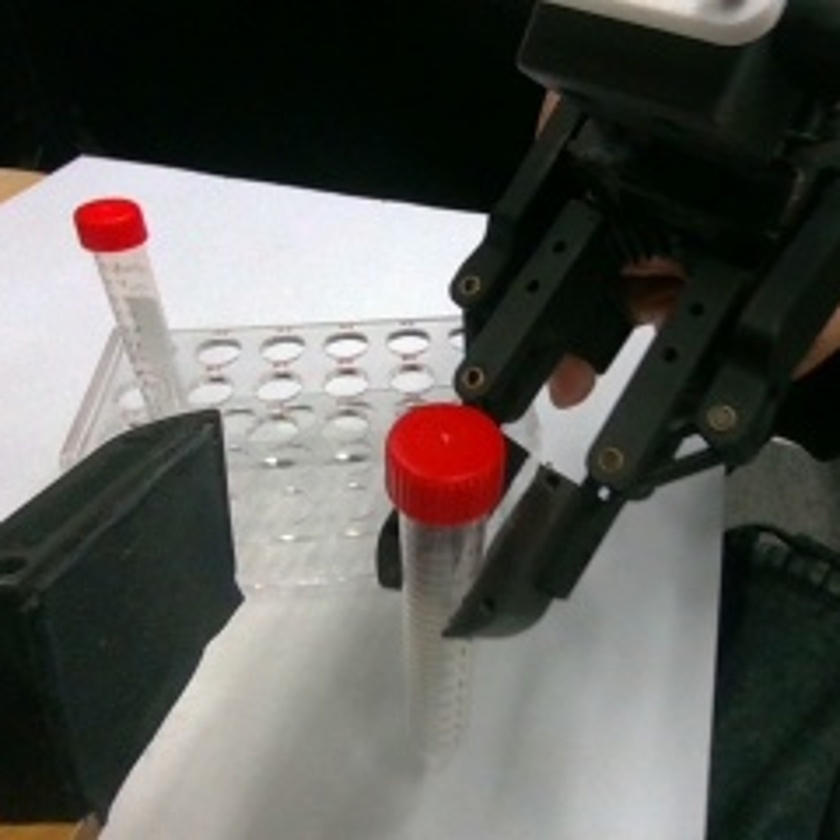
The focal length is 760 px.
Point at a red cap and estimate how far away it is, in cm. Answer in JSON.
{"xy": [446, 446], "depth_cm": 13.3}
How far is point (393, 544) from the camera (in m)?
0.162
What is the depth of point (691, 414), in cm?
14.8
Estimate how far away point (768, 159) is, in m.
0.130
